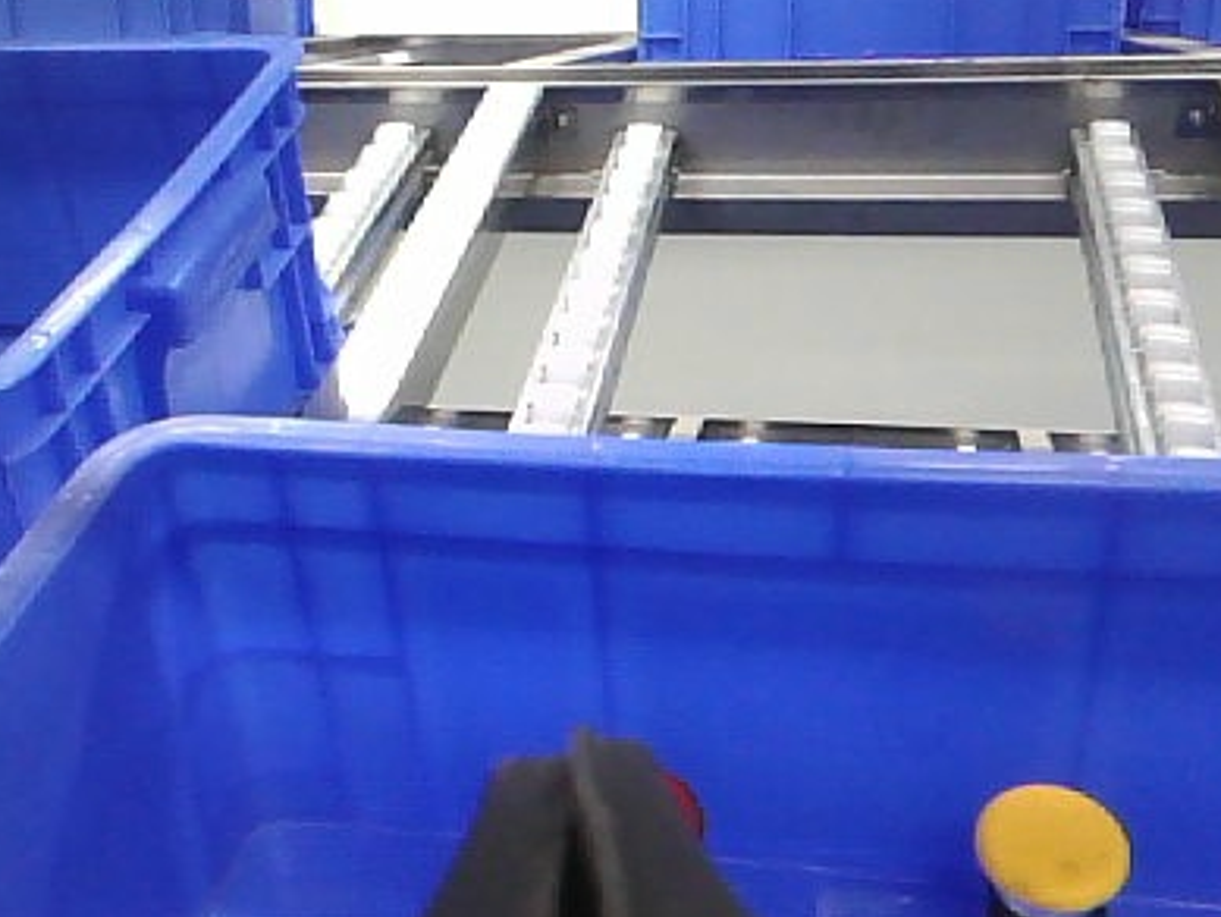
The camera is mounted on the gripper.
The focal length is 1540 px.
Depth-wise, which is further back, the yellow button or the blue bin at (x=39, y=243)?
The blue bin
Would the yellow button go between two walls 2 cm apart? Write 1 for yes and 0 for no.
0
